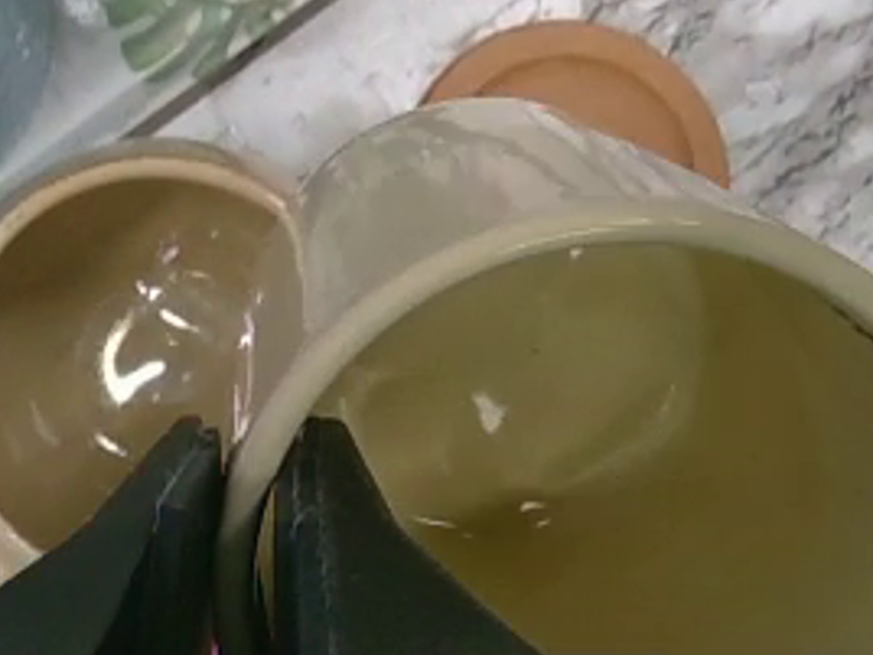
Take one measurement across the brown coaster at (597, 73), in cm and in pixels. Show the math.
Physical span ~ 7.1 cm
Edge pixels: (467, 51), (715, 120)
Span in the image = sqrt((715 - 467)**2 + (120 - 51)**2) = 257 px
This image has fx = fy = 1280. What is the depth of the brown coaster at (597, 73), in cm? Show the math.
Depth = focal length * physical span / span in the image = 1280 * 7.1 / 257 = 35.4 cm
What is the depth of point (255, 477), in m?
0.122
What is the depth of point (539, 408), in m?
0.191
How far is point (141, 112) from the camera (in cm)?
33.6
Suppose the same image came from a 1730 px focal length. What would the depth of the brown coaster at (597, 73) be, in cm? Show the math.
Depth = focal length * physical span / span in the image = 1730 * 7.1 / 257 = 47.8 cm
